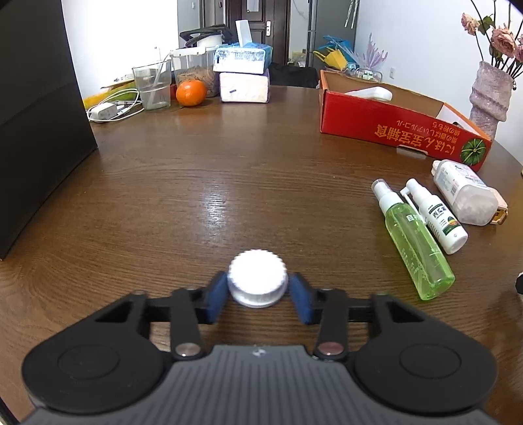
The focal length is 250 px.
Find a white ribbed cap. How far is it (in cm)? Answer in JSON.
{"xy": [257, 278], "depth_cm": 14.8}
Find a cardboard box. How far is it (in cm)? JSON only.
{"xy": [416, 121], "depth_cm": 29.8}
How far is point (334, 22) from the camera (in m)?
2.11
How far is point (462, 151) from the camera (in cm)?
30.3
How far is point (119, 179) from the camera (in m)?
0.27
